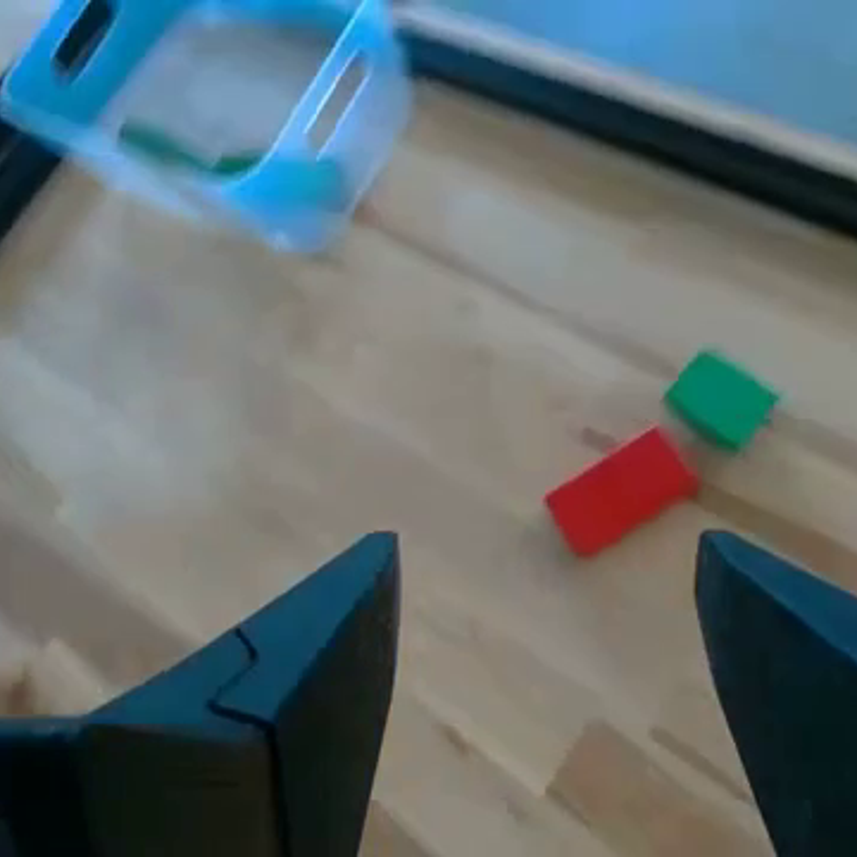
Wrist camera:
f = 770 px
1. In a straight line, is the green cube at (722, 398) within 60 cm of where the gripper's fingertips are? (Y/N)
Y
2. Horizontally, is the red bar to the left or right of the gripper in the frame?
Right
3. Suppose the gripper extends 10 cm forward. Do the fingertips end up beyond the point level with the red bar? (Y/N)
N
